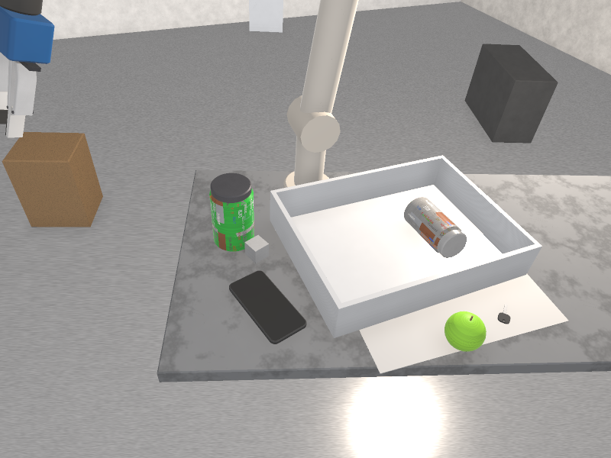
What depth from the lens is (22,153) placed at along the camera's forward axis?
1642mm

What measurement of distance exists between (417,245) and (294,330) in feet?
1.041

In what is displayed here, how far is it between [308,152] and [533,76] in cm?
190.1

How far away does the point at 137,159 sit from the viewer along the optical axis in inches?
86.24

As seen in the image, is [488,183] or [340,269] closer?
[340,269]

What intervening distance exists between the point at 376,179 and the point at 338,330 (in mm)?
371

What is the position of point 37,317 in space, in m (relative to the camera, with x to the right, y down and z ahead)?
(-0.867, 0.286, 1.512)

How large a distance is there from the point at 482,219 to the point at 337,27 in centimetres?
46.8

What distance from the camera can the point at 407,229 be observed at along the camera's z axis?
94.2 cm

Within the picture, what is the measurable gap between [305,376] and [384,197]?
1.494 ft

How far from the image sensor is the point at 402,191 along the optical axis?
3.386 feet

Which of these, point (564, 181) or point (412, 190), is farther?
point (564, 181)

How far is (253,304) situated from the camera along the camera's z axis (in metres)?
0.773

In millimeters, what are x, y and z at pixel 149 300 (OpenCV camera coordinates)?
(-532, 243, 1589)

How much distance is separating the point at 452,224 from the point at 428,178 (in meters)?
0.213

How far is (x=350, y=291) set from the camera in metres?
0.811

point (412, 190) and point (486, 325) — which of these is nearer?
point (486, 325)

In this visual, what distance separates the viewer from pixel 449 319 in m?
0.732

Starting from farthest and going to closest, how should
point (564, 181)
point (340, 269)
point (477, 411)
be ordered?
point (477, 411)
point (564, 181)
point (340, 269)

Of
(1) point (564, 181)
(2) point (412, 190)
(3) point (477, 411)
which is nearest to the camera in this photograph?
(2) point (412, 190)

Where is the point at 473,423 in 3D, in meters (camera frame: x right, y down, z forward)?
(0.483, 0.557, 1.338)

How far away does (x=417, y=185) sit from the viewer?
103.9 centimetres

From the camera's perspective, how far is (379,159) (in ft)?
7.601
